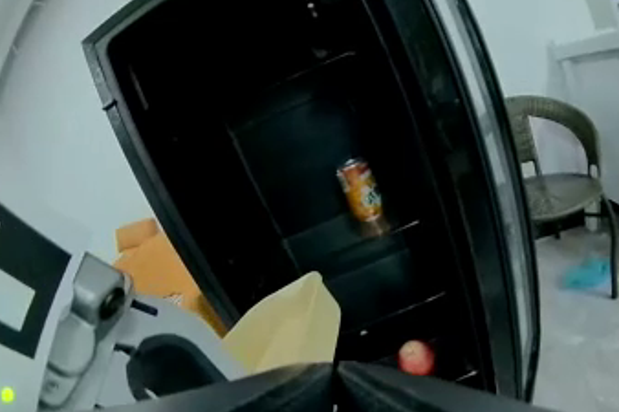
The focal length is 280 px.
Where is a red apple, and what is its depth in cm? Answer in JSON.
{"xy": [416, 357], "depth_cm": 52.1}
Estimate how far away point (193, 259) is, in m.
0.351
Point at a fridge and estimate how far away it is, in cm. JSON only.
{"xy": [284, 74], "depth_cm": 53.6}
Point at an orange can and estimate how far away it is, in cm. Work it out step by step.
Location: (354, 174)
Opposite edges: (349, 160), (373, 221)
Apparent size = sqrt((373 - 349)^2 + (221 - 160)^2) = 66 px
Actual size: about 12.4 cm
Depth = focal length * actual size / apparent size = 280 * 12.4 / 66 = 52.6 cm
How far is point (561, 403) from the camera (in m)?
0.518
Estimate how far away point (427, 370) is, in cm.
51.8
